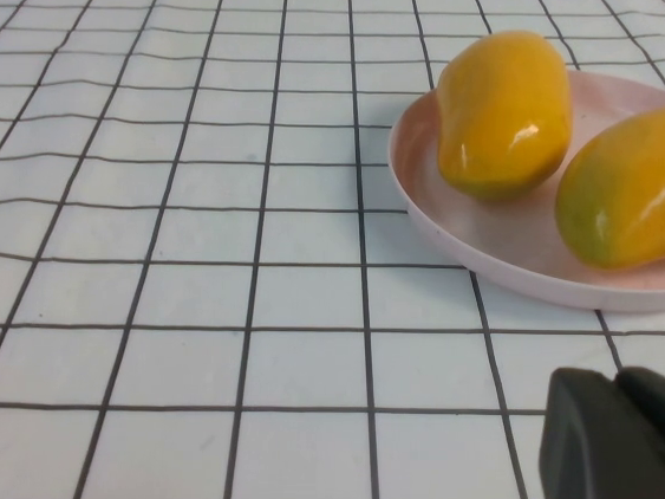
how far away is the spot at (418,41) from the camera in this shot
48.2 cm

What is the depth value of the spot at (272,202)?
34.5 cm

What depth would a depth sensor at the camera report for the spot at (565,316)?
28.7 cm

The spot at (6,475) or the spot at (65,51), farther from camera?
The spot at (65,51)

